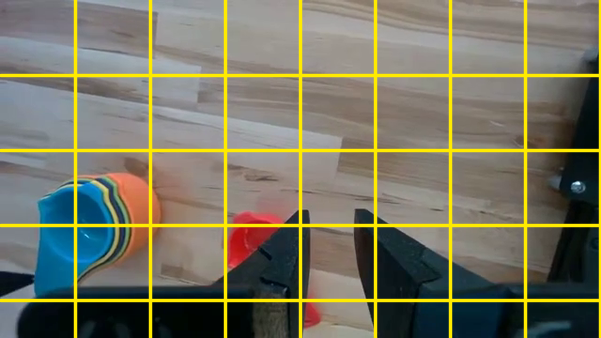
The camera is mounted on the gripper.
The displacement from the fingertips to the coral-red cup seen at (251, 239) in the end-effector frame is 6.4 centimetres left, 11.2 centimetres down and 15.9 centimetres forward.
